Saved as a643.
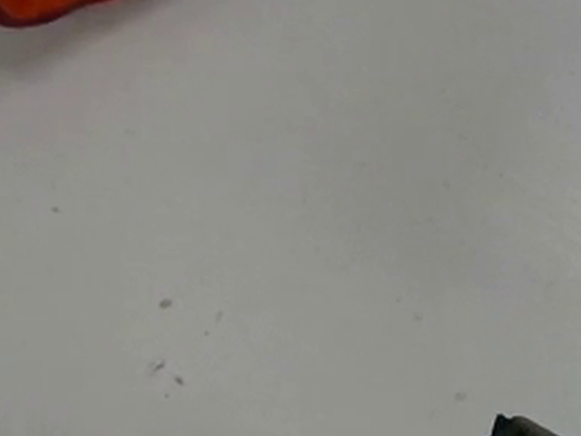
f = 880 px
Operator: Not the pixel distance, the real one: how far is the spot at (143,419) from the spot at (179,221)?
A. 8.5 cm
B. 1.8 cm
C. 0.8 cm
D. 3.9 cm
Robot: A. 8.5 cm
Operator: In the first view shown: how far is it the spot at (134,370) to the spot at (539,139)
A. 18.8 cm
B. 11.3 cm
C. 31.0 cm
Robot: A. 18.8 cm
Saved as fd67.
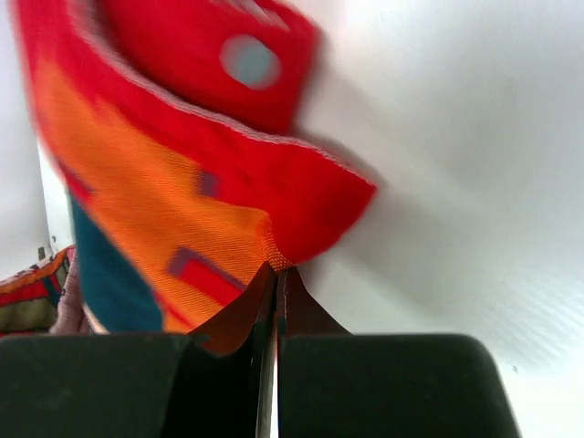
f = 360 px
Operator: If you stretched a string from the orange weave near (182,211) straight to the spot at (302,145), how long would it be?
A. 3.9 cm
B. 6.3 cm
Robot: B. 6.3 cm
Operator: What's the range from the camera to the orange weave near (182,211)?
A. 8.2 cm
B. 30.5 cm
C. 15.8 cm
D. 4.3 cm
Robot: C. 15.8 cm
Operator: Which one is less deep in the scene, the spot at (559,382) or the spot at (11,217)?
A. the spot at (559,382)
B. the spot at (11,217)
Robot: A. the spot at (559,382)
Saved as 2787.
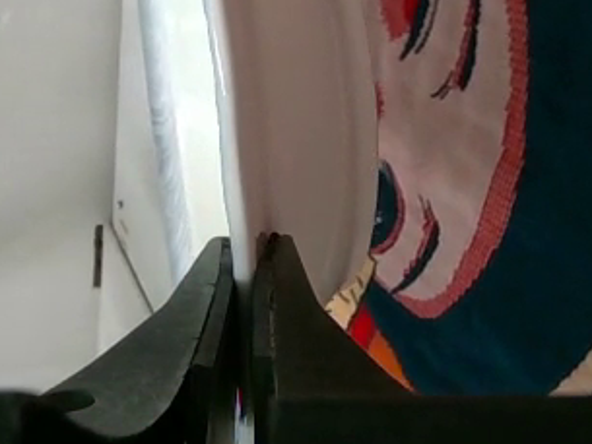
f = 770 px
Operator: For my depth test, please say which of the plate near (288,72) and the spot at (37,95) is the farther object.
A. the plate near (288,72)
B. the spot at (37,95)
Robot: B. the spot at (37,95)
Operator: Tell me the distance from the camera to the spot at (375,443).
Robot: 3.3 cm.
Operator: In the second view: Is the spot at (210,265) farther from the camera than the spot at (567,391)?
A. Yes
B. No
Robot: A. Yes
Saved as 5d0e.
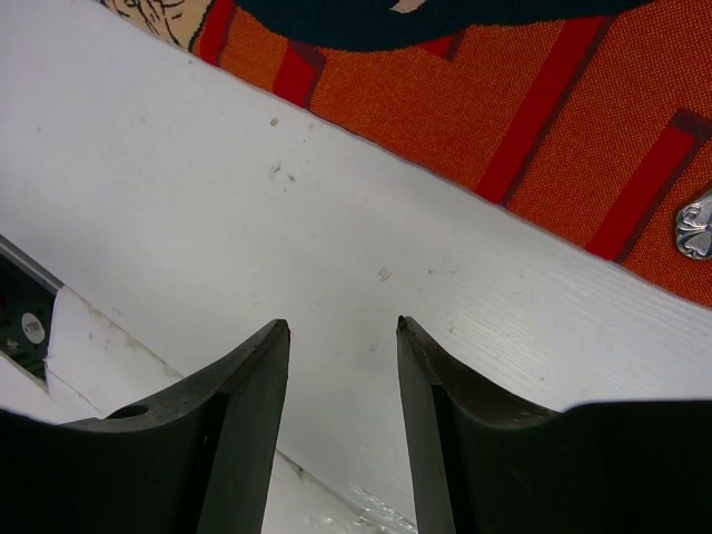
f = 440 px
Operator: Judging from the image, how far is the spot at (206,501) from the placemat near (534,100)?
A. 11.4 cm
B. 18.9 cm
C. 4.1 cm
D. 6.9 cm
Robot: B. 18.9 cm
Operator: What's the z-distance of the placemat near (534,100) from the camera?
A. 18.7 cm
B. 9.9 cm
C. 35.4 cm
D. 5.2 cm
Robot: A. 18.7 cm
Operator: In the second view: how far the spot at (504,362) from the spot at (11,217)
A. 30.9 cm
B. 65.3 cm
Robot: B. 65.3 cm
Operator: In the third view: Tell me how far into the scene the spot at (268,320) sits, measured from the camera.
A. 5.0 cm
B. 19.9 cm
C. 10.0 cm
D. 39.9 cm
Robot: C. 10.0 cm
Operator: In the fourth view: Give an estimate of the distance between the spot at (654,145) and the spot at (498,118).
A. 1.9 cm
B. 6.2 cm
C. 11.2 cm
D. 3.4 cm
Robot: B. 6.2 cm
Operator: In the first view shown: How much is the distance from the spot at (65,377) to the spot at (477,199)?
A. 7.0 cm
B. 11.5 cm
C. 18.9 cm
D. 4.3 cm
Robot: C. 18.9 cm
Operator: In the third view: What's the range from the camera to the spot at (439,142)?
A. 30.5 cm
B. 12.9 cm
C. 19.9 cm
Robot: A. 30.5 cm
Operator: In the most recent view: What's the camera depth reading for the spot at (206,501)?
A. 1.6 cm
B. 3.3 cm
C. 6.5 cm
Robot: C. 6.5 cm
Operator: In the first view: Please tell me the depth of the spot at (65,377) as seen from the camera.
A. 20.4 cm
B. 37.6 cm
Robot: B. 37.6 cm
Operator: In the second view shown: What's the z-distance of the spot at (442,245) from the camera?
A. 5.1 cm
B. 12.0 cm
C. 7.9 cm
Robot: B. 12.0 cm
